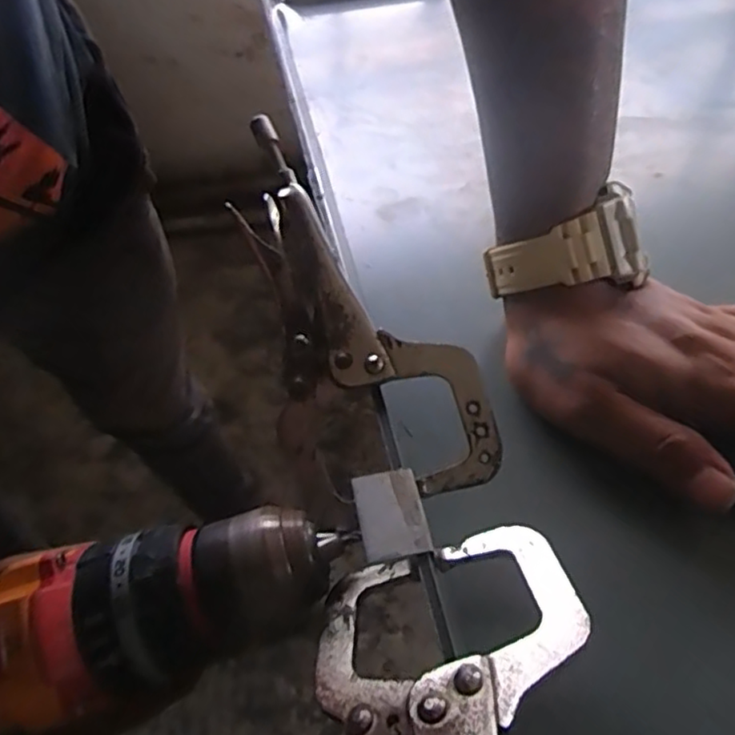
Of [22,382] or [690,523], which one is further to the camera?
[22,382]

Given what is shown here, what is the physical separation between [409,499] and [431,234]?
0.718ft

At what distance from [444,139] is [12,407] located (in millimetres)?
1263

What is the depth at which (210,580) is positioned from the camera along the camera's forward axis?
0.213 m

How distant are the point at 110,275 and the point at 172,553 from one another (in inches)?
18.42

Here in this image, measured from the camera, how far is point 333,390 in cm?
25.8

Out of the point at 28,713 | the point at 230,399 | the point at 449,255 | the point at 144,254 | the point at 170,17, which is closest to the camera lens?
the point at 28,713

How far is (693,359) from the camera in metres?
0.260

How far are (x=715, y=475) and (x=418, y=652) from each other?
3.011 feet

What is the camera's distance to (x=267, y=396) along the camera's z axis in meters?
1.432

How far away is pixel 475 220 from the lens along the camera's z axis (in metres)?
0.400

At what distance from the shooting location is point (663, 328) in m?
0.271

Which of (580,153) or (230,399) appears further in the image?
(230,399)

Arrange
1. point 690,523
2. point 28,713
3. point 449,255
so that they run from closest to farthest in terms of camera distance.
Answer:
point 28,713, point 690,523, point 449,255

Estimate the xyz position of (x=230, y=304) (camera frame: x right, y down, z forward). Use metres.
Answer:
(-0.351, -0.161, 1.618)

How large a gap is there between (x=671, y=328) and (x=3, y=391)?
1.477 meters

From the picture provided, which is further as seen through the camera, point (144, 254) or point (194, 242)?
point (194, 242)

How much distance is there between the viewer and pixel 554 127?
27.0 cm

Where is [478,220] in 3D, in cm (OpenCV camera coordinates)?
(7.0, -9.3, 40.0)

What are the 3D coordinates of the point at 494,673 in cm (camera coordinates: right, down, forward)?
(3.5, 8.6, 17.7)

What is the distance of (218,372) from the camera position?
147.1 centimetres

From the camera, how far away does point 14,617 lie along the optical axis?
203 millimetres

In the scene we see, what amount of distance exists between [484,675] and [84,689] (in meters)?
0.127
